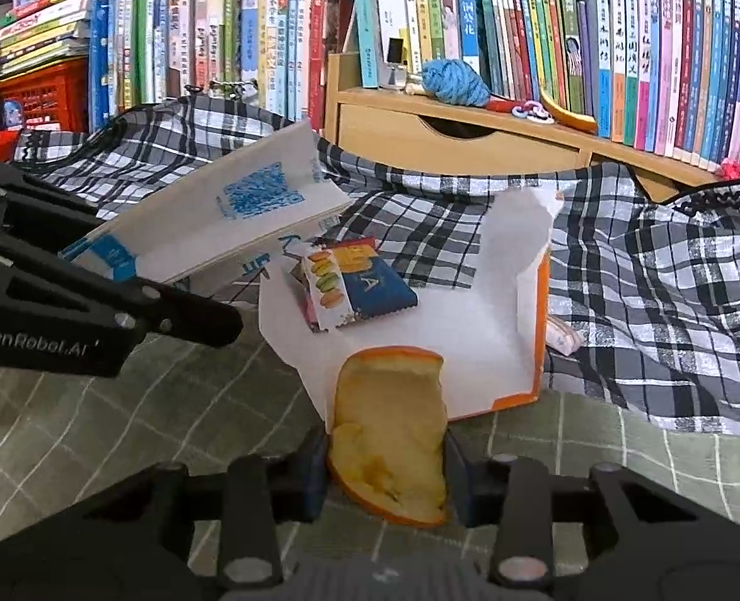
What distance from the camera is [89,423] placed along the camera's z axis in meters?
0.18

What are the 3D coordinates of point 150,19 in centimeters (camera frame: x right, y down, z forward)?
(-27.1, -34.7, 45.5)

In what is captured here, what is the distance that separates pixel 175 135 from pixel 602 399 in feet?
1.62

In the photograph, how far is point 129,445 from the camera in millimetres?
175

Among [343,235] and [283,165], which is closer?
[283,165]

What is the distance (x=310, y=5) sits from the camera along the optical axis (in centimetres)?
42.0

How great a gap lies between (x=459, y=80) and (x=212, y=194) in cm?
31.7

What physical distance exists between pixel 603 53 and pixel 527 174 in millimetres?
138

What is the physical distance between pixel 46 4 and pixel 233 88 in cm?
35.5

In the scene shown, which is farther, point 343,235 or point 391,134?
point 391,134

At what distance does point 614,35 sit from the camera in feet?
1.05

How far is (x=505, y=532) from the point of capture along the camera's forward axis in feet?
0.21

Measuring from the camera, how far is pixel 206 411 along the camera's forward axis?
0.632ft

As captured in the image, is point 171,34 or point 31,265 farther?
point 171,34

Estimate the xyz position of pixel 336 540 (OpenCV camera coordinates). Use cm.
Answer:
(-1.2, 8.4, 14.9)

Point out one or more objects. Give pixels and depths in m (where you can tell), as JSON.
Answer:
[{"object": "orange peel", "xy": [390, 431], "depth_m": 0.124}, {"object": "green checked sheet", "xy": [78, 425], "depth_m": 0.179}, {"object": "open white-lined box", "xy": [494, 331]}]

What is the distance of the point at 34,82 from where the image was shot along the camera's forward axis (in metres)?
0.49

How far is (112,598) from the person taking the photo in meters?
0.04
